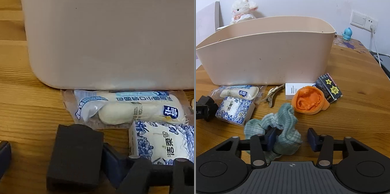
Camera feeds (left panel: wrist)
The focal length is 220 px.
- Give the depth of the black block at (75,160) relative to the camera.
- In this image, the depth of the black block at (75,160) is roughly 0.128 m.
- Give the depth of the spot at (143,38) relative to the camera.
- In this image, the depth of the spot at (143,38) is roughly 0.152 m.
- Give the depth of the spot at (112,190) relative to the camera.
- In this image, the depth of the spot at (112,190) is roughly 0.150 m.
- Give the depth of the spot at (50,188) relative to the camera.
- In this image, the depth of the spot at (50,188) is roughly 0.140 m.
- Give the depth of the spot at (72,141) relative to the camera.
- In this image, the depth of the spot at (72,141) is roughly 0.136 m.
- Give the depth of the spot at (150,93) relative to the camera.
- In this image, the depth of the spot at (150,93) is roughly 0.199 m.
